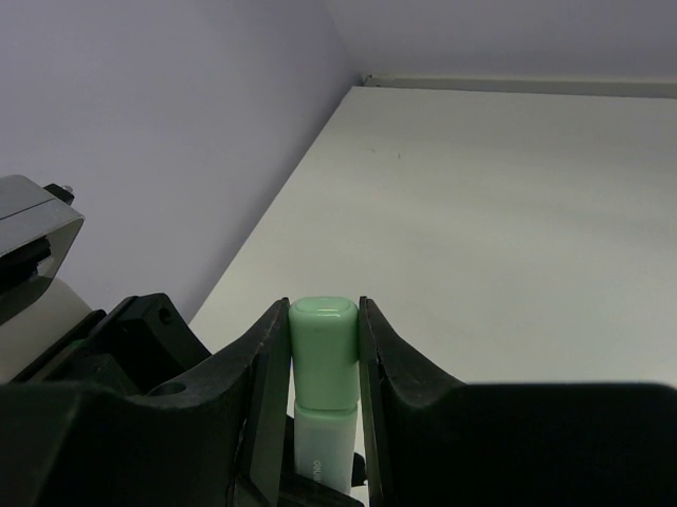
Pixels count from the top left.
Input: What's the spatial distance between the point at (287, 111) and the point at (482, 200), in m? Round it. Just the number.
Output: 0.35
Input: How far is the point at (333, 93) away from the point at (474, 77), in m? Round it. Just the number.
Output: 0.24
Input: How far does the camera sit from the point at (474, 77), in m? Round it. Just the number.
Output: 0.64
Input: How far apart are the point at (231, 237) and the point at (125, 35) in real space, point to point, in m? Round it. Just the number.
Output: 0.30
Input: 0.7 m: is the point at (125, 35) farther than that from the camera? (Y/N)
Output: N
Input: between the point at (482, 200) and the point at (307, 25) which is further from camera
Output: point at (307, 25)
